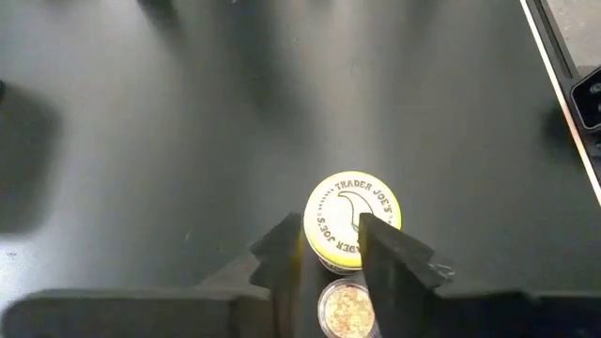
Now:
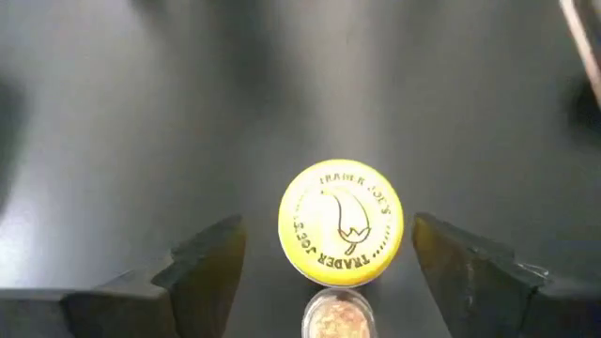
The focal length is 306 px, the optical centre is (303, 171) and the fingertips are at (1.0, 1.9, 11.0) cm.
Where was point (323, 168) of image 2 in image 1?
[339, 176]
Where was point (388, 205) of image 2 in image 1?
[389, 205]
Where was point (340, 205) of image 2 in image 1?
[353, 205]
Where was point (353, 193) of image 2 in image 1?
[362, 196]
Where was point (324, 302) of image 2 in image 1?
[337, 288]
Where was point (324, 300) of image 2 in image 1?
[337, 287]
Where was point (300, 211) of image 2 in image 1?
[322, 209]
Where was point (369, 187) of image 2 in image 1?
[375, 191]
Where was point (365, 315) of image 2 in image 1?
[370, 299]
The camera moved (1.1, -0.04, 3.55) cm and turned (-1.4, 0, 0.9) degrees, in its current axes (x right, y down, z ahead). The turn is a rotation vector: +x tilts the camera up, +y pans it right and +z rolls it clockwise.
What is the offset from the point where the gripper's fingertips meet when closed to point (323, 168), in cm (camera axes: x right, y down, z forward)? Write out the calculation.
In image 1: (339, 176)
Lens distortion: small
Without the rotation = (339, 176) rotated by (1.4, 0, -0.9) degrees = (339, 168)
Parallax in x = 339 - 323 = 16 px
Pixels from centre = 339 - 303 = 36 px
Depth = (focal length * move right - pixels from centre * move ahead) / parallax = (306 * 1.1 - 36 * 3.55) / 16 = (336.6 - 127.8) / 16 = 208.8 / 16 = 13.1 cm
Right of the camera = (x - centre x) * depth / focal length = (323 - 303) * 13.1 / 306 = 0.9 cm
Down from the camera = (y - centre y) * depth / focal length = (168 - 171) * 13.1 / 306 = -0.1 cm
From the fingertips = (right, down, depth) - fingertips = (0.9, -0.1, 13.1) - (1.0, 1.9, 11.0) = (-0.1, -2.0, 2.1) cm
If I closed now, would that point be between the fingertips? no
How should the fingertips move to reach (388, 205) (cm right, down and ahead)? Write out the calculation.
In image 1: (389, 205)
Lens distortion: small
Without the rotation = (389, 205) rotated by (1.4, 0, -0.9) degrees = (389, 196)
Parallax in y = 196 - 205 = -9 px, too small to triangulate
Depth by eye ≈ 11.6 cm
Right of the camera = (x - centre x) * depth / focal length = (388 - 303) * 11.6 / 306 = 3.2 cm
Down from the camera = (y - centre y) * depth / focal length = (205 - 171) * 11.6 / 306 = 1.3 cm
From the fingertips = (right, down, depth) - fingertips = (3.2, 1.3, 11.6) - (1.0, 1.9, 11.0) = (2.2, -0.6, 0.6) cm
If I closed now, would that point be between the fingertips? maybe
